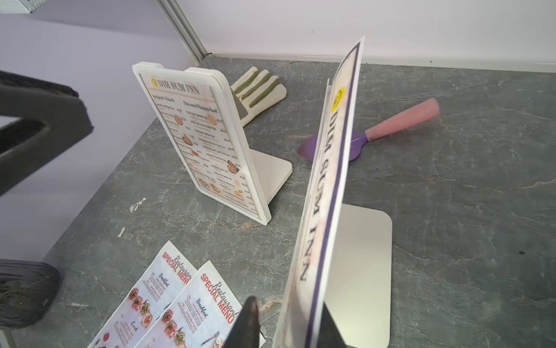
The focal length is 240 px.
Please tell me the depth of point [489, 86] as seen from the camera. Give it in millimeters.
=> The depth is 363 millimetres.
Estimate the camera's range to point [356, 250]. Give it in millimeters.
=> It's 308 millimetres away.
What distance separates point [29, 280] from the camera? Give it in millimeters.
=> 435 millimetres or so.
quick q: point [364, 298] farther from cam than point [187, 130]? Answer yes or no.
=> No
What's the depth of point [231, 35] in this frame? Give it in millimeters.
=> That's 628 millimetres.
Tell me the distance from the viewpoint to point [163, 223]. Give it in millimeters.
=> The camera is 447 millimetres from point [163, 223].
